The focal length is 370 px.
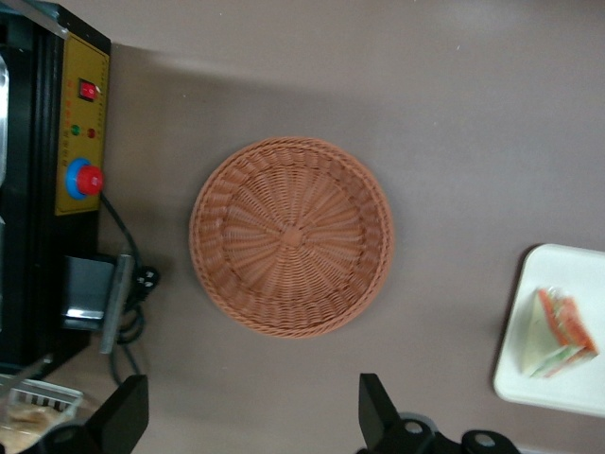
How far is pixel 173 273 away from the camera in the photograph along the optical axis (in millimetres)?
591

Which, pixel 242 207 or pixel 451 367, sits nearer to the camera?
pixel 242 207

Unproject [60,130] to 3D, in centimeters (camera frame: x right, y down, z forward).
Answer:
(-30.2, -12.4, 44.9)

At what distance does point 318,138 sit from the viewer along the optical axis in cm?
55.6

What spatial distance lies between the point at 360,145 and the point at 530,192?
272 millimetres

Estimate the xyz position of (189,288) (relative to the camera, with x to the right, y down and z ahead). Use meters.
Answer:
(-0.187, 0.091, 0.594)

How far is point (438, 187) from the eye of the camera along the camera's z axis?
0.562 meters

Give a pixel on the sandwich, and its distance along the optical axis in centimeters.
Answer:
(559, 333), 51.1 centimeters

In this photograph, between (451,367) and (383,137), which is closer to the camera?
(383,137)

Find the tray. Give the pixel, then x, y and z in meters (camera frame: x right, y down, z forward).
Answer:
[525, 378], at (0.361, 0.241, 0.597)

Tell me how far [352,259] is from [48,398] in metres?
0.545

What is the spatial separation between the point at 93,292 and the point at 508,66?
69.1cm

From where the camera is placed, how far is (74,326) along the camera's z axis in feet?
1.760

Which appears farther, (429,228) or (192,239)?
(429,228)

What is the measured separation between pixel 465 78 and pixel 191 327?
0.577 meters

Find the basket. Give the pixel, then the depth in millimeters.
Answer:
[291,236], 563 millimeters

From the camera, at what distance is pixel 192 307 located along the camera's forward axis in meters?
0.599

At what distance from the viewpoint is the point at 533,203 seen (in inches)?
22.14

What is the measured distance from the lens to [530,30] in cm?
52.8

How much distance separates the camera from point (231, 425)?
626mm
